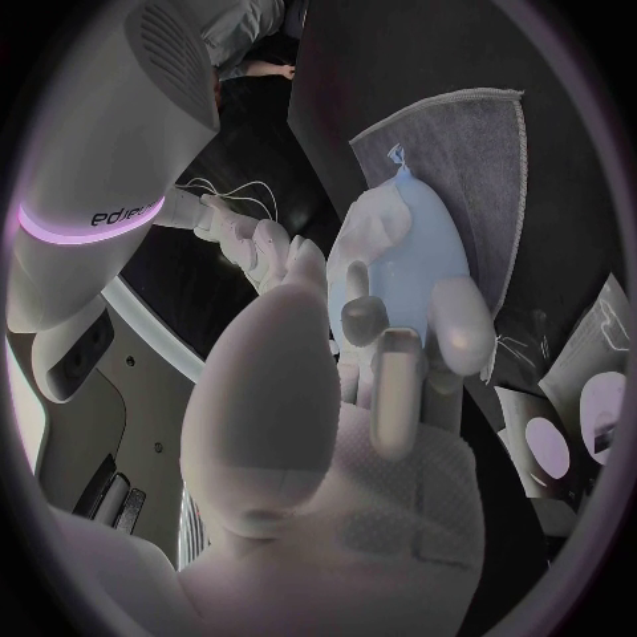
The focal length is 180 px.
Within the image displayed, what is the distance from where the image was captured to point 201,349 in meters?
1.318

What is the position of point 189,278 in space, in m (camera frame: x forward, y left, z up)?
(1.020, 0.890, 0.230)

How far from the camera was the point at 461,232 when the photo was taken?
153 millimetres

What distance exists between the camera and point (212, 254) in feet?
3.249

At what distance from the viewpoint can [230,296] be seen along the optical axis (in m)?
1.148

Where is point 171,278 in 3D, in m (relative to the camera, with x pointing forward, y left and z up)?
(0.989, 1.031, 0.236)

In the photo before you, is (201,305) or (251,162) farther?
(201,305)

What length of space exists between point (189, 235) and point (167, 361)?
2.504ft

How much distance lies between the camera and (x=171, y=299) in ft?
3.469

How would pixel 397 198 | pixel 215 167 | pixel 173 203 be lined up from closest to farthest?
pixel 397 198 → pixel 173 203 → pixel 215 167

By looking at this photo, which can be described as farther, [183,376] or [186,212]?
[183,376]

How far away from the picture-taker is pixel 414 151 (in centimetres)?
14.6

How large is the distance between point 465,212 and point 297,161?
3.408 ft

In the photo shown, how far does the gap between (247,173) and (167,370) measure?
1223 millimetres

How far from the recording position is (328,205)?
103.3 centimetres

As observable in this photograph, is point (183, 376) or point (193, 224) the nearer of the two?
point (193, 224)

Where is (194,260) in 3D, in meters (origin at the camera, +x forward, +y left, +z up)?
(0.977, 0.816, 0.309)

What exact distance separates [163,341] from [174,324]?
5.57 inches

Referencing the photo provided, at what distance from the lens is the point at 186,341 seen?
4.126ft

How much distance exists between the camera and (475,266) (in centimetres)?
14.9

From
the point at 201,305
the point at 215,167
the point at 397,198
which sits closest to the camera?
the point at 397,198

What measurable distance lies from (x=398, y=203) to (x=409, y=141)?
84mm

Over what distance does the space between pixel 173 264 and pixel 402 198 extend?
135.7 centimetres
